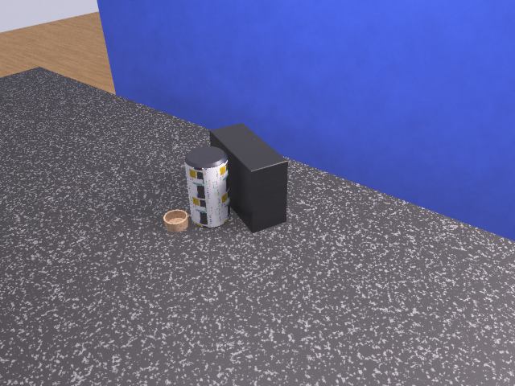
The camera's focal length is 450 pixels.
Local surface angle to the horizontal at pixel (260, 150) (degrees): 0
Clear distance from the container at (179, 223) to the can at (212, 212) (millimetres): 6
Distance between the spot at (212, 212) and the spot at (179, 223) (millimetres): 57
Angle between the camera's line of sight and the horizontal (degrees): 34
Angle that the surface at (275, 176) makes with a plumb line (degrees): 0
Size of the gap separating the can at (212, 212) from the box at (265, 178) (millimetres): 8
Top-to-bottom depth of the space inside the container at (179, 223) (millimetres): 15
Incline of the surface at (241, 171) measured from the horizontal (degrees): 90
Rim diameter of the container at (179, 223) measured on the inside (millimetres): 34
